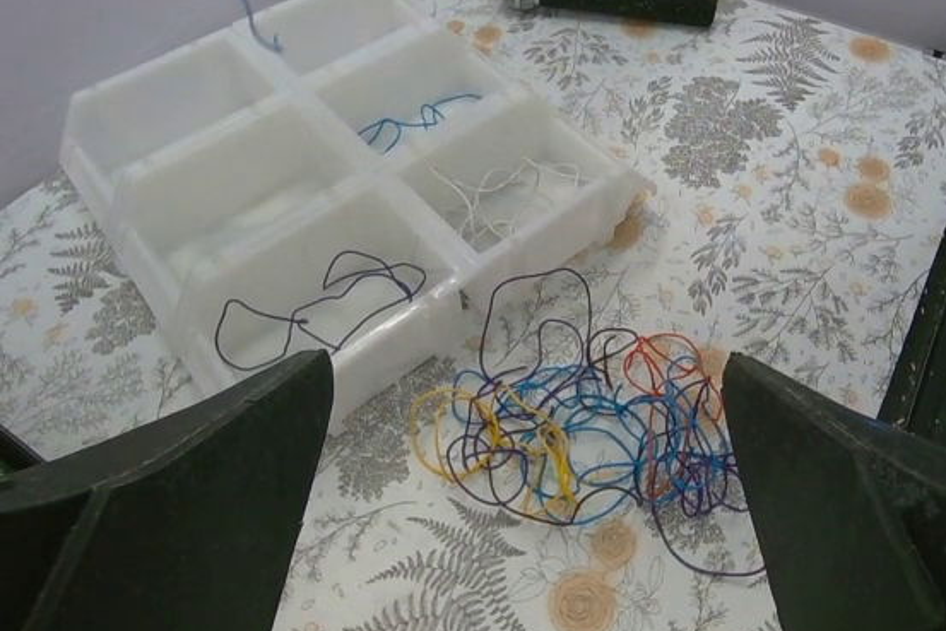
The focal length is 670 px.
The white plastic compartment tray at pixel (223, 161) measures 0.347 m across.
